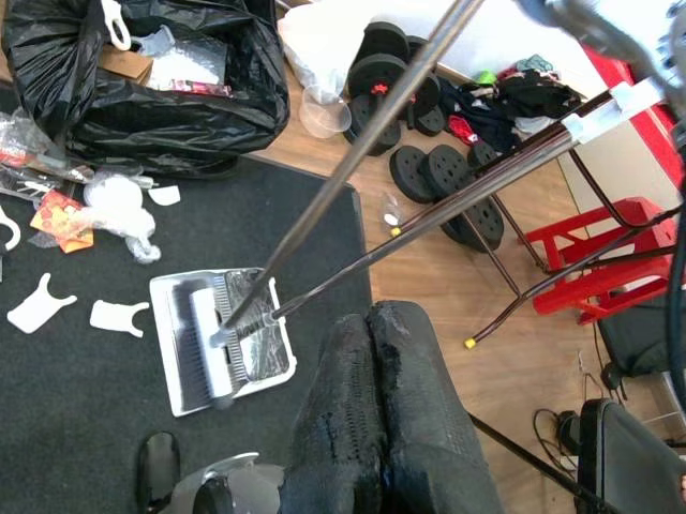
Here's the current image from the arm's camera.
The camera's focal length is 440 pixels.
Question: Tell me if the point at (x=14, y=282) is beyond 170 cm from the camera.
Options: Yes | No
Answer: No

Question: Depth reading at the point at (x=121, y=339)?
Options: 173.5 cm | 112.2 cm | 268.3 cm | 72.6 cm
Answer: 72.6 cm

Question: Quick one: depth of the point at (x=294, y=162)?
Options: 272.4 cm | 173.6 cm | 70.5 cm | 110.7 cm
Answer: 110.7 cm

Question: Could you tell me how far apart the point at (x=32, y=259) and the point at (x=262, y=185) really are?
Options: 27.8 cm | 16.3 cm | 47.4 cm
Answer: 47.4 cm

Question: I want to know how far the point at (x=121, y=339) is from the point at (x=162, y=331).
Options: 3.2 cm | 6.6 cm
Answer: 6.6 cm

Question: Measure the point at (x=294, y=162) to the point at (x=14, y=282), straight line.
Options: 284.8 cm | 105.8 cm | 173.6 cm | 64.5 cm
Answer: 64.5 cm

Question: please estimate depth for the point at (x=270, y=34)
Options: 43.8 cm | 172.0 cm | 22.1 cm | 86.8 cm
Answer: 86.8 cm

